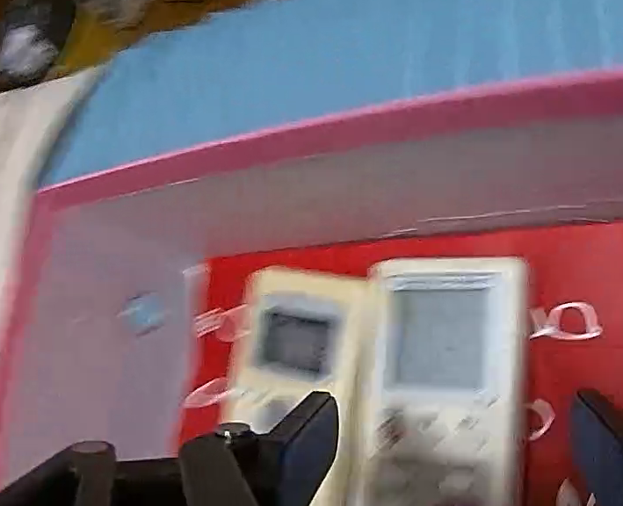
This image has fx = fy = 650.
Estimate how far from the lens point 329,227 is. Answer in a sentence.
The z-distance from the camera to point 329,227 is 24.0 centimetres.

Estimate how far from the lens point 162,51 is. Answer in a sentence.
The z-distance from the camera to point 162,51 is 47.6 centimetres.

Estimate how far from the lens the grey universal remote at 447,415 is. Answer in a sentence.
The z-distance from the camera to the grey universal remote at 447,415 is 19.7 centimetres.

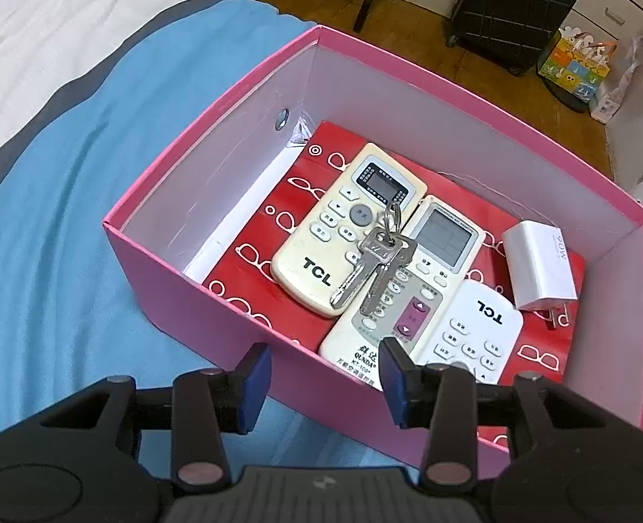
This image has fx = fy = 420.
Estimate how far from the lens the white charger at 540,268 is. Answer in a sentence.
The z-distance from the camera to the white charger at 540,268 is 25.6 centimetres.

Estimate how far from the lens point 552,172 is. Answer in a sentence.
The z-distance from the camera to point 552,172 is 26.0 centimetres.

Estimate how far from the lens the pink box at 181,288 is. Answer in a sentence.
The z-distance from the camera to the pink box at 181,288 is 16.2 centimetres.

